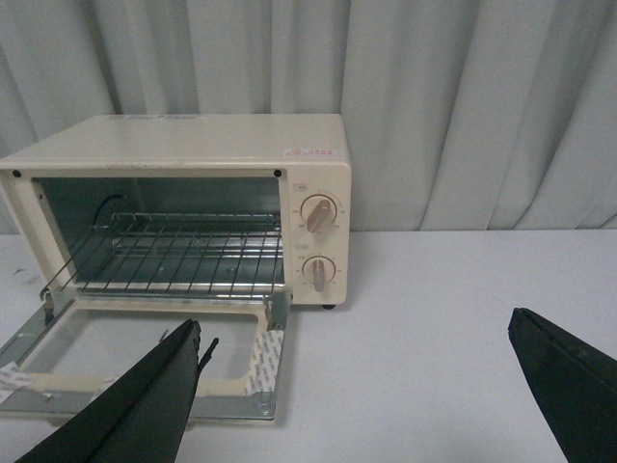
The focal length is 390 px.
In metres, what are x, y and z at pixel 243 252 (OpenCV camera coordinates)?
(-0.085, 0.021, 0.496)

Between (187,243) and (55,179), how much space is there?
167 mm

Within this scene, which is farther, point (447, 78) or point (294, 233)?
point (447, 78)

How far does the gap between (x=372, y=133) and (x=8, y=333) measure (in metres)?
0.493

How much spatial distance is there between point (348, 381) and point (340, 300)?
0.087 meters

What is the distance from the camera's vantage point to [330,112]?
0.504 metres

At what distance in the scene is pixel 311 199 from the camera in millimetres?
369

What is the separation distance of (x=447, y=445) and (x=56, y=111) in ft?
1.910

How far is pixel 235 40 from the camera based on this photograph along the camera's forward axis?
442 mm

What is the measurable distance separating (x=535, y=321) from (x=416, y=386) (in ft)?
1.079

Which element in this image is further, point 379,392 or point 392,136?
point 392,136

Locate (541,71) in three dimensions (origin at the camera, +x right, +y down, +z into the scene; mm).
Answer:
(288, -203, 470)

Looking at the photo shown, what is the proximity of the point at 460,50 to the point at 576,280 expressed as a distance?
360mm

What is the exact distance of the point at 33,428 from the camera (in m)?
0.337

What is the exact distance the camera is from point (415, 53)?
46.1cm

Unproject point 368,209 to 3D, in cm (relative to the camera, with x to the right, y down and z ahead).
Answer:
(9.0, -4.0, 58.0)

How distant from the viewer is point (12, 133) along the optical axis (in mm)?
503

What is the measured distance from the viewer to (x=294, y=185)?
36.1 cm

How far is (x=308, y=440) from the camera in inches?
13.22

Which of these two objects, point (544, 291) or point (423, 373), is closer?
point (423, 373)

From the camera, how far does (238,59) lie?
45.4 cm
